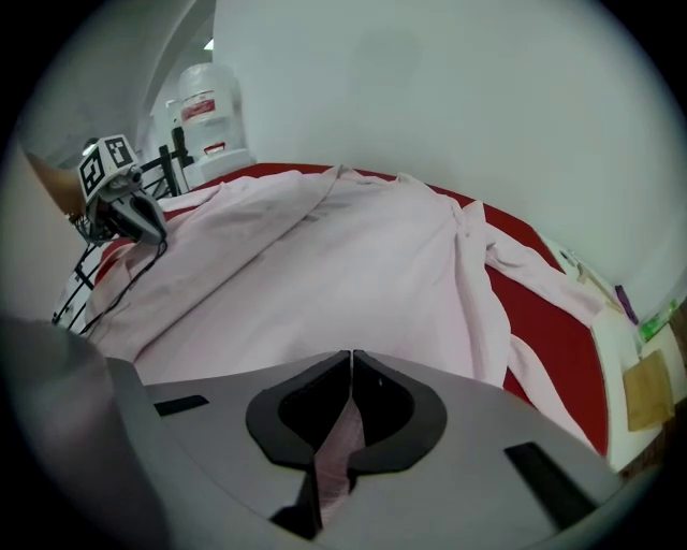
camera to the spot at pixel (350, 305) distance pls It's 12.8 cm away.
In three-dimensional space, how far apart are the shirt at (199, 258) and the spot at pixel (331, 345)? roughly 20.6 cm
How far is the shirt at (199, 258) from where the picture was taken? The camera is 16.6 cm from the shirt at (199, 258).
The spot at pixel (331, 345): less than 7 cm from camera? Yes or no? No.
Give the depth of the spot at pixel (461, 327) relative to the camera. I'd estimate 10.8 cm.
Quick one: depth of the spot at pixel (235, 191)? Roughly 29.3 cm from the viewpoint.
Camera distance of the spot at pixel (334, 270)? The spot at pixel (334, 270) sits about 15.2 cm away.
